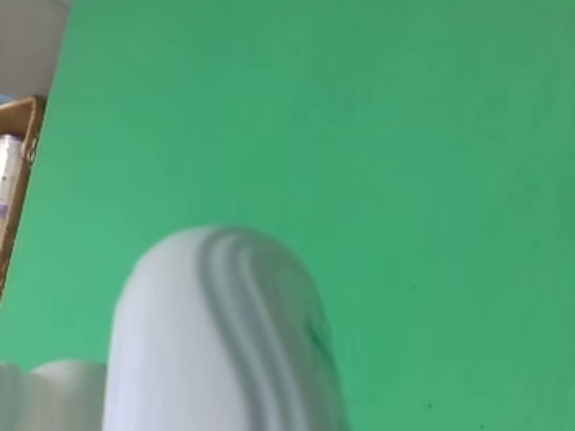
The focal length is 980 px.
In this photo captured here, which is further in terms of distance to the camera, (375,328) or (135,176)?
(135,176)

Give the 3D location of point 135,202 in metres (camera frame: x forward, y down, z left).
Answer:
(0.651, -0.009, 0.101)

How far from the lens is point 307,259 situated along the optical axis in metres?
0.483

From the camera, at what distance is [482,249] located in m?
0.396

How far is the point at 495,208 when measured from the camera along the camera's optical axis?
1.311 ft

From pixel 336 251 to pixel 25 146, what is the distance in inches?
34.03

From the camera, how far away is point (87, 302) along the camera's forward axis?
0.656 metres

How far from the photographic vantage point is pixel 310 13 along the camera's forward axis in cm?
55.7

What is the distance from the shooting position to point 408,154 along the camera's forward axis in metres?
0.451

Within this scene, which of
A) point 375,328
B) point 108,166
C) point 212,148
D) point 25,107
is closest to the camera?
point 375,328

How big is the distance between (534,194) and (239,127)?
0.228 metres

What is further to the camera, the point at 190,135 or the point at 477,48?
the point at 190,135

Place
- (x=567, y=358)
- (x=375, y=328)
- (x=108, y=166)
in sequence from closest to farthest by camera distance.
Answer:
(x=567, y=358), (x=375, y=328), (x=108, y=166)

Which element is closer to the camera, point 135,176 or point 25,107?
point 135,176

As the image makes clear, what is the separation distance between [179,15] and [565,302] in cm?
41.0

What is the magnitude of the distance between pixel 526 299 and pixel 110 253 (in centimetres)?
34.9

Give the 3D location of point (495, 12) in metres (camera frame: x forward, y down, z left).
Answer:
(0.439, -0.086, -0.087)

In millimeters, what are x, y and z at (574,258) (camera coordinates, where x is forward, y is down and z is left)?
(362, 16, -101)

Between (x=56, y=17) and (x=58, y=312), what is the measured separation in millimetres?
345

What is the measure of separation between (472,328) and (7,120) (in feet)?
3.359

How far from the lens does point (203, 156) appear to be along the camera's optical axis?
0.598 m

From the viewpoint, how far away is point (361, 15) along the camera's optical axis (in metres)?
0.516

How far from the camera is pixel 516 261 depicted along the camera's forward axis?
1.251ft
